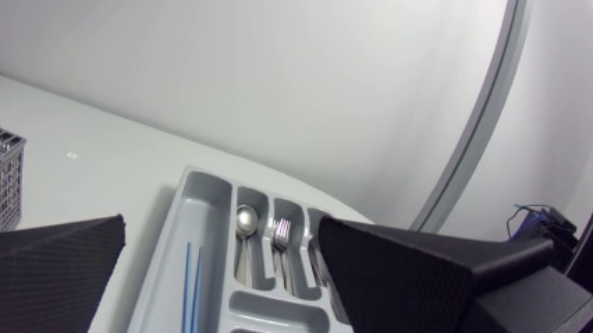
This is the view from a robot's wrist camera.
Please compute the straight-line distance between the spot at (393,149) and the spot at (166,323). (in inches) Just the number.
30.4
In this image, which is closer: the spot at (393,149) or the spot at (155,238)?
spot at (155,238)
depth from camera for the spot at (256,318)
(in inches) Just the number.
13.5
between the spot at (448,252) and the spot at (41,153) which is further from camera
spot at (41,153)
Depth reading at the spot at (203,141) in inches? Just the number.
31.0
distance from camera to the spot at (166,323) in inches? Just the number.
11.3
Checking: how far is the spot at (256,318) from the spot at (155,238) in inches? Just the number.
7.0
